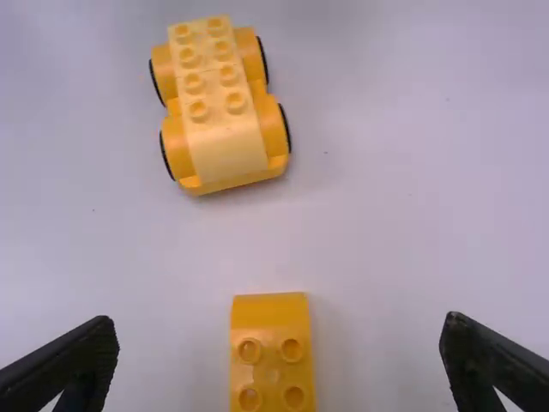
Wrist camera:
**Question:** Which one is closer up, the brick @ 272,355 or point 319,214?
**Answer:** The brick @ 272,355.

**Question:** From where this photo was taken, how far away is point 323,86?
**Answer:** 19.9 cm.

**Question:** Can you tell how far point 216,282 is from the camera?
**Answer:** 15.8 cm.

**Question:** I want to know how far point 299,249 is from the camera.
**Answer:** 16.2 cm.

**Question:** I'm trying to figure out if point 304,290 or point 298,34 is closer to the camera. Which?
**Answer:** Point 304,290.

